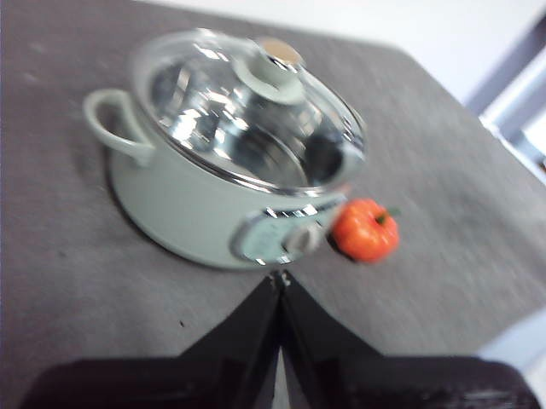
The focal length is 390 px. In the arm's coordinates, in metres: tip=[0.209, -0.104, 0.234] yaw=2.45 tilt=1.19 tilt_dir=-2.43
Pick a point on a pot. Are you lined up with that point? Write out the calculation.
Pot: at (206, 200)
Where the gripper would land if lowered vertically: below the image
Error right in the image ≈ -0.016 m
Error up in the image ≈ 0.151 m
Image right, in the arm's axes = (cos(yaw), sin(yaw)) = (cos(2.45), sin(2.45)) = (-0.770, 0.638)
Image up, in the arm's axes = (-sin(yaw), cos(yaw)) = (-0.638, -0.770)
Move = error right × image right + error up × image up = -0.016 × (-0.770, 0.638) + 0.151 × (-0.638, -0.770) = (-0.084, -0.126) m
Goal = tip + move = (0.209, -0.104) + (-0.084, -0.126) = (0.125, -0.230) m
Length of the move = √((-0.084)² + (-0.126)²) = 0.151 m
Lined up (within 0.02 m)? 0.151 ≥ 0.02, so no
